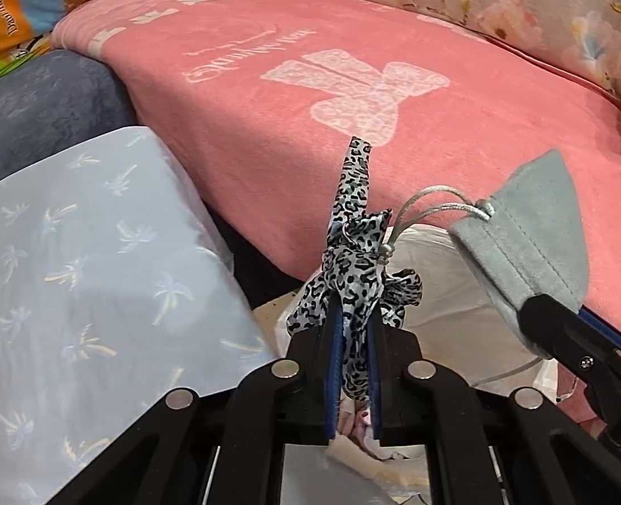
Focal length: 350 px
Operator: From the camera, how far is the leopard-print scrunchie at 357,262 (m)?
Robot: Maybe 0.125 m.
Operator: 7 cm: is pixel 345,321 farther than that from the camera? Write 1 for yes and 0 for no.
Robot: 1
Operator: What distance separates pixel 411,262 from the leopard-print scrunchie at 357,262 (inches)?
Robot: ~9.9 in
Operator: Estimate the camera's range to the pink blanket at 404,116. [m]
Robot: 0.409 m or so.
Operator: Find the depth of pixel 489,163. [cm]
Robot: Roughly 37.0 cm.
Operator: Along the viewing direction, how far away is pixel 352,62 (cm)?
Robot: That's 49.1 cm.
